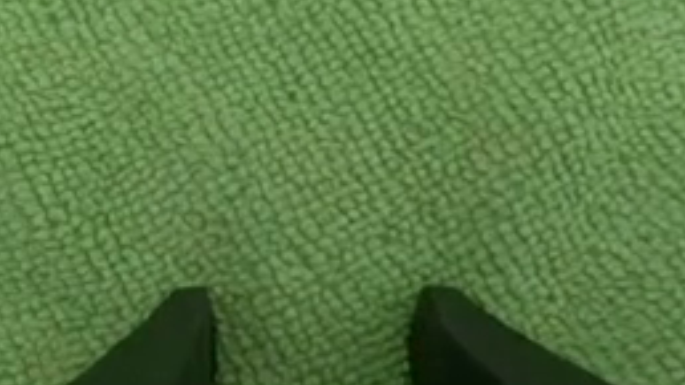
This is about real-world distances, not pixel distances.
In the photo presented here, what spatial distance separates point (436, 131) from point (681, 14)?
0.038 metres

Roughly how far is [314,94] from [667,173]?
48 millimetres

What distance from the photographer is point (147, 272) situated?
11.4 centimetres

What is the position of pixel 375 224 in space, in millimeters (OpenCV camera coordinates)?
(4, 4, 117)

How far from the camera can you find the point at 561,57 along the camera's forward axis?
121mm

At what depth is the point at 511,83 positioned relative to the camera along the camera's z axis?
12.0cm

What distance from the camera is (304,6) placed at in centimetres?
12.1

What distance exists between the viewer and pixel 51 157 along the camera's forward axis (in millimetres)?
115

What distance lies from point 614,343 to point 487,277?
0.018m

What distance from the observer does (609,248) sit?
0.118 metres

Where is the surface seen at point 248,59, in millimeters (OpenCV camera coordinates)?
(-13, -19, 119)

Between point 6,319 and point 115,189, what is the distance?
0.023 m

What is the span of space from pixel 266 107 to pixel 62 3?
33mm

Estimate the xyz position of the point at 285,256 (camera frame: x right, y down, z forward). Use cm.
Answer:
(-0.8, 0.9, 11.6)

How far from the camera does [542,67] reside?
121mm

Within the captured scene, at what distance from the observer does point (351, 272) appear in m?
0.116

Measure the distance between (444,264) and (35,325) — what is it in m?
0.055

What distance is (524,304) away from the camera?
0.117m
